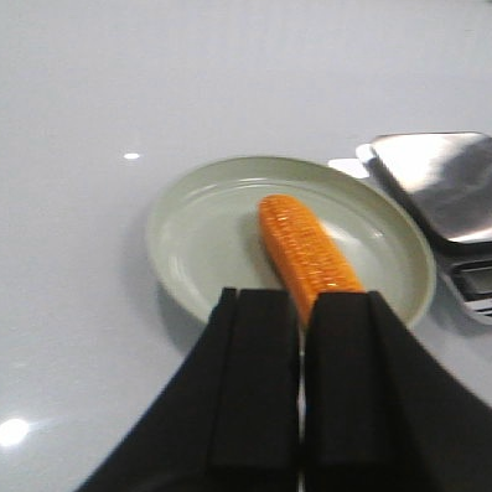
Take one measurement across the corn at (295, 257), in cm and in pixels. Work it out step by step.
Physical span ≈ 4.3 cm
Edges: (274, 268), (333, 239)
Apparent span = √((333 - 274)² + (268 - 239)²) = 66 px
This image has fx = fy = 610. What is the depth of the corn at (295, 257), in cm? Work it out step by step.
Distance = focal length · physical span / apparent span = 610 · 4.3 / 66 = 39.7 cm
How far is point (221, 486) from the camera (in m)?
0.072
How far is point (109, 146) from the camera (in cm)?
51.2
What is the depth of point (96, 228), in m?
0.431
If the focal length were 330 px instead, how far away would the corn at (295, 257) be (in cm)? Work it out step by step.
Distance = focal length · physical span / apparent span = 330 · 4.3 / 66 = 21.5 cm
